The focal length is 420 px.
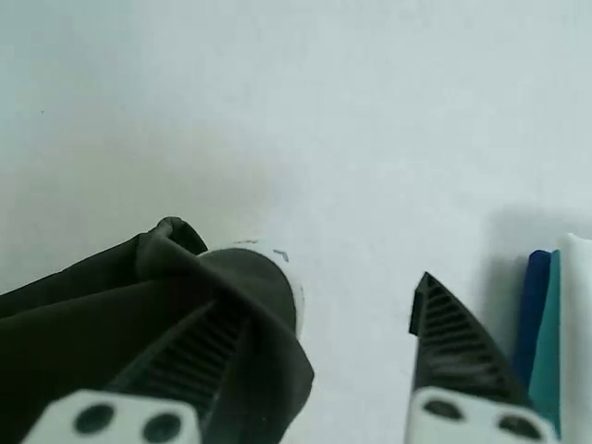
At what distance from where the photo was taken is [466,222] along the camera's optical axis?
0.213 meters

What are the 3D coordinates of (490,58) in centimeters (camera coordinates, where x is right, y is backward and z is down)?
(10.0, -22.6, -8.8)

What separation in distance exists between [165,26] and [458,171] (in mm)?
173

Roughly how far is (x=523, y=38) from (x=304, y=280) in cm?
17.7

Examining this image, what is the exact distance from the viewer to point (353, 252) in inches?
8.22

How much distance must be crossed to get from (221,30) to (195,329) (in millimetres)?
179

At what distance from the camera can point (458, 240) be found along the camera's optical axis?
211 millimetres

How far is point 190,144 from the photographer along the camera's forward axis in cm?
21.4

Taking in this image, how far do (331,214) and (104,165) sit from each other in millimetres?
117

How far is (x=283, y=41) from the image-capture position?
22.4 cm

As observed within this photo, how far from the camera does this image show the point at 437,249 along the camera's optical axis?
21.0 cm

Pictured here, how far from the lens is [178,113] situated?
0.709ft

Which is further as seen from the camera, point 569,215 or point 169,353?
point 569,215

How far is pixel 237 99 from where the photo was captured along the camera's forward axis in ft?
0.716

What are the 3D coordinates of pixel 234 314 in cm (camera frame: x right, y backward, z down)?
(-1.9, -11.0, 2.4)

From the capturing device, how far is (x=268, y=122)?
217 mm

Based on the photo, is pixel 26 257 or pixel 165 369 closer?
pixel 165 369

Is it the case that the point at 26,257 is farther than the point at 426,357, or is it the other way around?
the point at 26,257

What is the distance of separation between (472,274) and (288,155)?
0.110 meters

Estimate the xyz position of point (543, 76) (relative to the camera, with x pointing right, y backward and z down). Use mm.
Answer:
(128, -225, -79)

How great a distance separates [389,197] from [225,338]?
0.442ft
